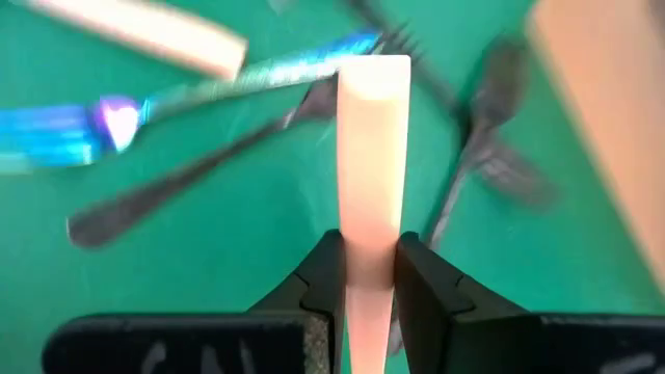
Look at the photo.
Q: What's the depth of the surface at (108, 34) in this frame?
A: The surface at (108, 34) sits about 18.8 centimeters away.
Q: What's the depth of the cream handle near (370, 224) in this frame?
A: The cream handle near (370, 224) sits about 9.2 centimeters away.
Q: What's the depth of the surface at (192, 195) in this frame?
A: The surface at (192, 195) sits about 19.0 centimeters away.
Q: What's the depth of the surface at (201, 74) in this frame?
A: The surface at (201, 74) sits about 19.3 centimeters away.
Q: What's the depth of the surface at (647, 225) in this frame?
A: The surface at (647, 225) sits about 22.6 centimeters away.
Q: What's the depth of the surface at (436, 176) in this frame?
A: The surface at (436, 176) sits about 21.0 centimeters away.
